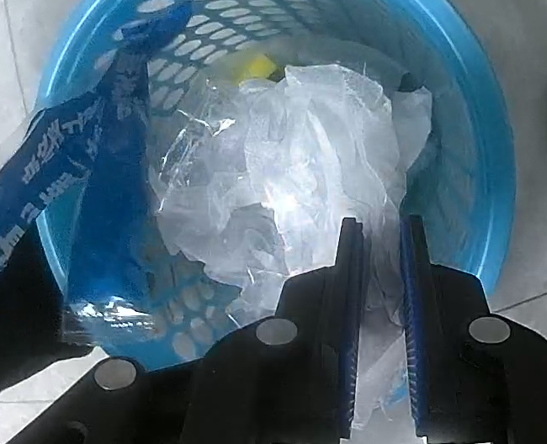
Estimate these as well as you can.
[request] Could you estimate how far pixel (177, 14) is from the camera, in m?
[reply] Roughly 0.291 metres from the viewpoint.
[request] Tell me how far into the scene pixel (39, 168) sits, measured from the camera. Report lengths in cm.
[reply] It's roughly 19.3 centimetres from the lens.
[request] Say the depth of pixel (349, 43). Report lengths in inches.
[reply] 15.0 inches.
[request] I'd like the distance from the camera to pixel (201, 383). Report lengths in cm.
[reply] 7.2 centimetres.
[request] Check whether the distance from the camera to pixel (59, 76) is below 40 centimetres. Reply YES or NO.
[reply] YES
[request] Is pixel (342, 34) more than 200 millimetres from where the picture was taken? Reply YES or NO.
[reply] YES
